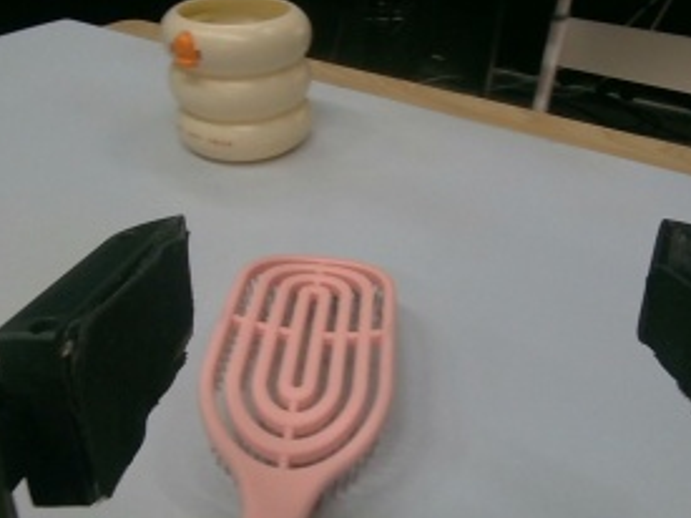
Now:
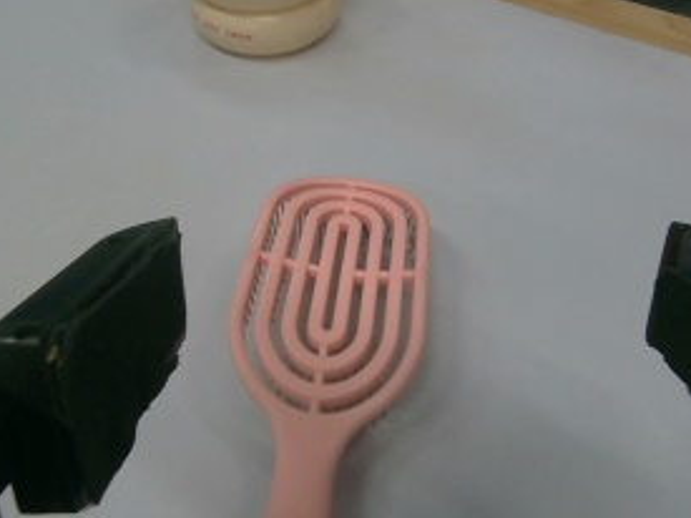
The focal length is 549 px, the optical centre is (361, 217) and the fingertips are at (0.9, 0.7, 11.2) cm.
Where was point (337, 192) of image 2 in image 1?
[308, 267]
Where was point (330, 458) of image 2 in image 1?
[299, 512]
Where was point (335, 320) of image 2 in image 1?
[305, 378]
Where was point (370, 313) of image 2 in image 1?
[339, 370]
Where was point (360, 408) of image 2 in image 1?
[330, 461]
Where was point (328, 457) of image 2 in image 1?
[297, 511]
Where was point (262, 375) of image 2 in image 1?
[233, 434]
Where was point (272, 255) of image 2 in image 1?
[245, 319]
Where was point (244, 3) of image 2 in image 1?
[225, 114]
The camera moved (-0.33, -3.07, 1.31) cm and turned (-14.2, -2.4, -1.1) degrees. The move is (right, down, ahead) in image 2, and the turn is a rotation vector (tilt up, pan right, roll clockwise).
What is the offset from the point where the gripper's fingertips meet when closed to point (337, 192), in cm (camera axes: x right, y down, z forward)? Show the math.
Match in image 1: (308, 267)
Lens distortion: small
Corrected for the turn = (308, 267) rotated by (14.2, 2.4, 1.1) degrees = (331, 129)
Parallax in y = 129 - 192 = -63 px
Pixels from centre = 129 - 217 = -88 px
Depth = (focal length * move down - pixels from centre * move ahead) / parallax = (549 * (-3.07) - (-88) * 1.31) / (-63) = (-1685.43 - (-115.28)) / (-63) = -1570.15 / (-63) = 24.9 cm
Right of the camera = (x - centre x) * depth / focal length = (337 - 361) * 24.9 / 549 = -1.1 cm
Down from the camera = (y - centre y) * depth / focal length = (192 - 217) * 24.9 / 549 = -1.1 cm
From the fingertips = (right, down, depth) - fingertips = (-1.1, -1.1, 24.9) - (0.9, 0.7, 11.2) = (-2.0, -1.8, 13.7) cm
If I closed now, would that point be between the fingertips? no
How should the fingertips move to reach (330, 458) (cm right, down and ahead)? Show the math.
Match in image 1: (299, 512)
Lens distortion: small
Corrected for the turn = (299, 512) rotated by (14.2, 2.4, 1.1) degrees = (323, 353)
Parallax in y = 353 - 458 = -105 px
Pixels from centre = 353 - 217 = 136 px
Depth = (focal length * move down - pixels from centre * move ahead) / parallax = (549 * (-3.07) - 136 * 1.31) / (-105) = (-1685.43 - 178.16) / (-105) = -1863.59 / (-105) = 17.7 cm
Right of the camera = (x - centre x) * depth / focal length = (330 - 361) * 17.7 / 549 = -1.0 cm
Down from the camera = (y - centre y) * depth / focal length = (458 - 217) * 17.7 / 549 = 7.8 cm
From the fingertips = (right, down, depth) - fingertips = (-1.0, 7.8, 17.7) - (0.9, 0.7, 11.2) = (-1.9, 7.1, 6.5) cm
If I closed now, would that point be between the fingertips? no
